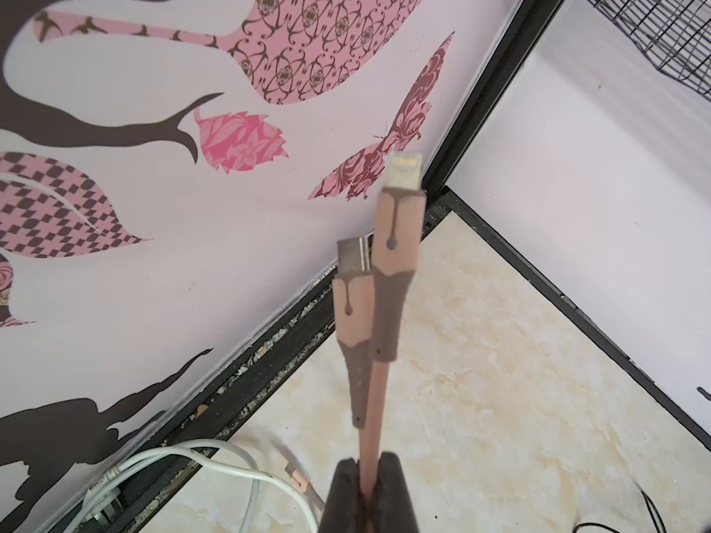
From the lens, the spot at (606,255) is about 19.7 inches away.
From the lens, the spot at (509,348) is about 19.6 inches away.
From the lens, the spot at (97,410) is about 11.7 inches away.
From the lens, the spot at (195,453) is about 14.1 inches away.
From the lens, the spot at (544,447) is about 17.8 inches away.
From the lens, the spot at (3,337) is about 6.8 inches away.
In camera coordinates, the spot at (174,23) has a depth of 5.1 inches.
